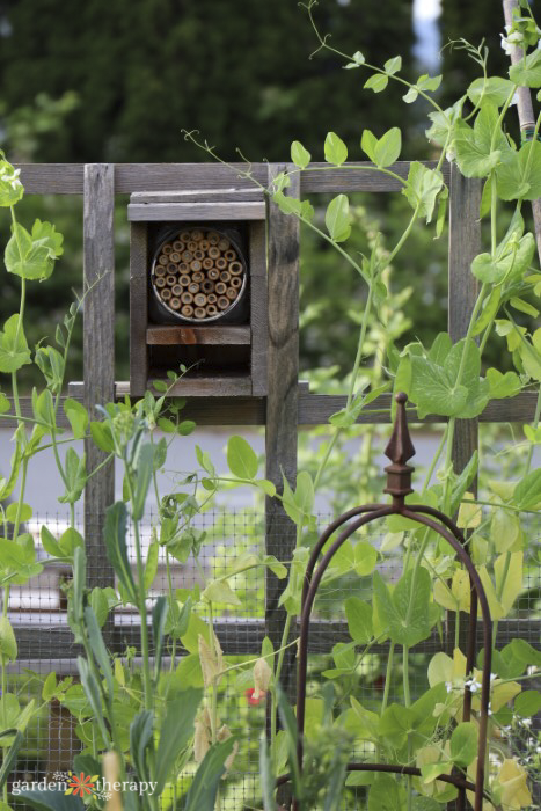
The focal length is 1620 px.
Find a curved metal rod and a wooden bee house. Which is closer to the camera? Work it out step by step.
Curved metal rod: at (308, 609), depth ≈ 152.3 cm
Wooden bee house: at (197, 291), depth ≈ 194.0 cm
Compare the depths: 152.3 < 194.0
Closer to the camera: curved metal rod
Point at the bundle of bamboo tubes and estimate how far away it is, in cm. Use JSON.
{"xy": [198, 274], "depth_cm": 194.2}
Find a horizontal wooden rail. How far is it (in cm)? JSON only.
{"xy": [211, 178], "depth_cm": 199.0}
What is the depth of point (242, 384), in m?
1.931
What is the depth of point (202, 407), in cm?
200.4
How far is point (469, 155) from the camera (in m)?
1.701
